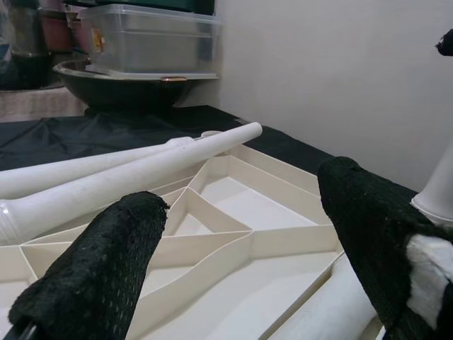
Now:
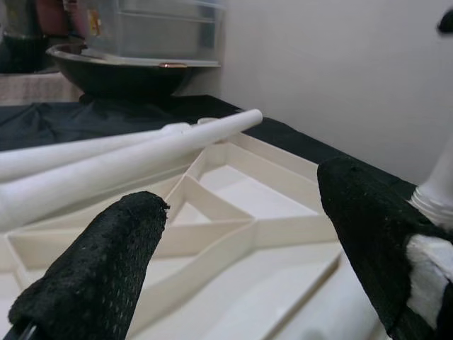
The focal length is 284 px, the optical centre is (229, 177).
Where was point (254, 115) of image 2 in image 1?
[254, 127]
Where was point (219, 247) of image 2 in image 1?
[218, 257]
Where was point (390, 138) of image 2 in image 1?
[386, 146]
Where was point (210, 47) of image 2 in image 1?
[208, 60]
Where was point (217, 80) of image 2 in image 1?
[216, 91]
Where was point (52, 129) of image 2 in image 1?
[61, 143]
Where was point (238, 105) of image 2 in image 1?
[236, 114]
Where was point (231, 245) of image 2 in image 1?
[231, 254]
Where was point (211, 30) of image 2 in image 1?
[209, 45]
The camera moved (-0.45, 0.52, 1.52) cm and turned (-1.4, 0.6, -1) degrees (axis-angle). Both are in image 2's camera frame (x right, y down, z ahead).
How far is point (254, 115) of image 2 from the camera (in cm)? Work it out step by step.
Match in image 1: (254, 127)
Lens distortion: small
With the camera's turn undone = (254, 127) rotated by (1.4, -0.6, 1) degrees = (252, 120)
Shift in y = 120 - 115 = 5 px, too small to triangulate
Depth by eye ≈ 45.1 cm
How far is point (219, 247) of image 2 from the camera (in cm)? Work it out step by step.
Match in image 1: (218, 257)
Lens distortion: small
With the camera's turn undone = (218, 257) rotated by (1.4, -0.6, 1) degrees = (214, 249)
Shift in x = 214 - 219 = -5 px, too small to triangulate
Depth by eye ≈ 22.7 cm
